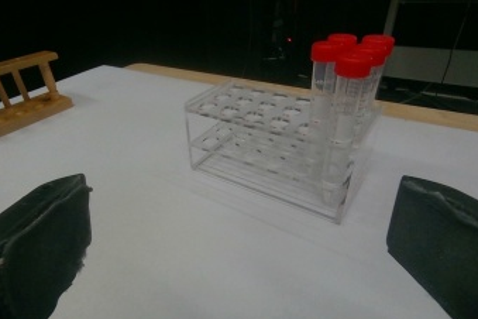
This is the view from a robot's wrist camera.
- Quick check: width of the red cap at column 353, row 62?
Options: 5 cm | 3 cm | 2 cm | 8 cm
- 2 cm
